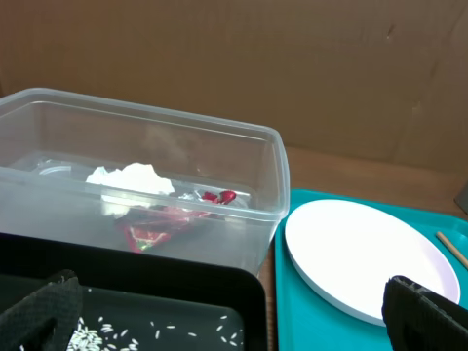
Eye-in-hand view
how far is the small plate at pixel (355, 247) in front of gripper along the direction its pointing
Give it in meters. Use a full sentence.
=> Looking down the gripper's axis, the fingertips are behind the small plate by 0.230 metres.
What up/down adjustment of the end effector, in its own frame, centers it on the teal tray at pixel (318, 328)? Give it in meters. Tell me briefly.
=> Move 0.171 metres down.
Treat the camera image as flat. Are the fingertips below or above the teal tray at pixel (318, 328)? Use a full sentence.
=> In the camera image, the fingertips are above the teal tray at pixel (318, 328).
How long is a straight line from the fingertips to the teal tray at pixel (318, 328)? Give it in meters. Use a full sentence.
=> The distance from the fingertips to the teal tray is 0.222 metres.
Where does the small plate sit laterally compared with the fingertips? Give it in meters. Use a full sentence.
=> Measured left/right from the fingertips, the small plate sits 0.144 metres right.
